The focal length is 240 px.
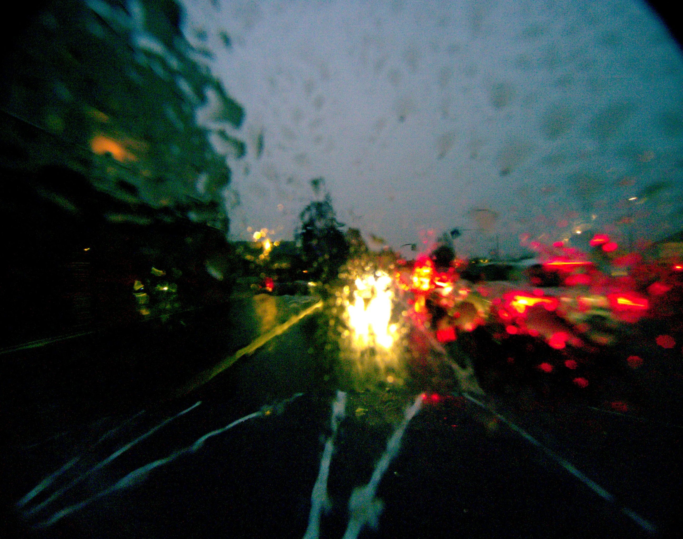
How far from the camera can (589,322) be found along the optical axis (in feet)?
11.5

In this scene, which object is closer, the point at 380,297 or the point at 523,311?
the point at 523,311

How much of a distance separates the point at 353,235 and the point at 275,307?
49197mm

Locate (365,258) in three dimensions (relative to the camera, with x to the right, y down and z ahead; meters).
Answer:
(5.25, -3.18, 55.08)

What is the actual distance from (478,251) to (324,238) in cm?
1860

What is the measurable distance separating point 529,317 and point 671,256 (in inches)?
2042

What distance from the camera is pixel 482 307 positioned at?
4.95 metres

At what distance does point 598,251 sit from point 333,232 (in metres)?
31.2

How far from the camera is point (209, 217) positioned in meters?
10.1

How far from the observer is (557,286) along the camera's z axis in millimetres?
3666

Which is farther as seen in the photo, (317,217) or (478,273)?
(317,217)

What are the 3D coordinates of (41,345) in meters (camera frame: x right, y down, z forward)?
(-6.13, 1.49, 4.87)

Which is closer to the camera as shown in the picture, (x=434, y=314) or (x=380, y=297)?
(x=434, y=314)

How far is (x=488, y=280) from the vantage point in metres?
4.75

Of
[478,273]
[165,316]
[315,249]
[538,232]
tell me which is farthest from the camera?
[538,232]

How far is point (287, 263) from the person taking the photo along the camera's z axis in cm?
4048

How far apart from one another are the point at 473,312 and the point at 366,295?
34.3 ft

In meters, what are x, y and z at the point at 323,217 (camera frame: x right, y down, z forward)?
(-2.75, -7.74, 34.01)

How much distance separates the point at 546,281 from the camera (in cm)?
375

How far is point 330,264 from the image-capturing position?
31936mm

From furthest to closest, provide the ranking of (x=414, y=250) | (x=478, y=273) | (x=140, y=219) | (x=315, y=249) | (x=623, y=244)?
(x=414, y=250) → (x=315, y=249) → (x=140, y=219) → (x=478, y=273) → (x=623, y=244)

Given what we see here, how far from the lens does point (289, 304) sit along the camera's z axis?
11.2 meters

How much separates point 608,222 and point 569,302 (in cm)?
127
